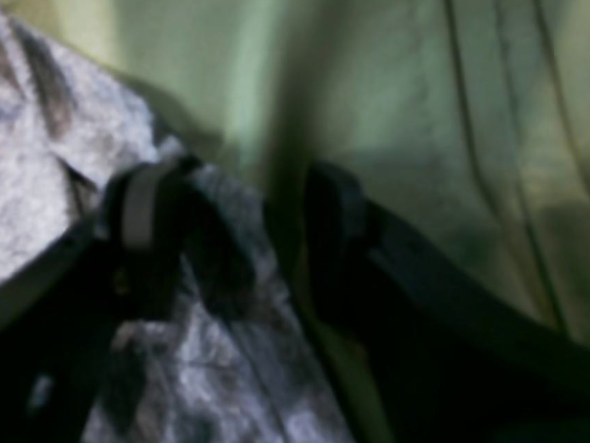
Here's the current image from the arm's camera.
Roughly how far is the point at (x=149, y=120) from the point at (x=331, y=105) in the actual scene? (Unit: metres) Digits only. 0.059
What is the depth value of the point at (x=571, y=167)? (Unit: metres) Digits only. 0.117
Not the pixel distance, the real one: how far is the point at (x=48, y=138) from the point at (x=571, y=167)? (Unit: metres) Digits only. 0.162
Tell me how far into the scene the point at (x=489, y=332) sits, measured from the camera. (Unit: metres) Digits only. 0.061
How far away does the point at (x=149, y=120) sit from the point where this was shot? (Unit: metres) Digits only. 0.115
What's the z-distance of the point at (x=253, y=7) from the camera? (Unit: metres) Digits only. 0.129
Guess how far the point at (x=48, y=138) is from the lens. (Unit: metres) Digits only. 0.119
Let me know the depth of the point at (x=575, y=254). (Unit: metres) Digits only. 0.114
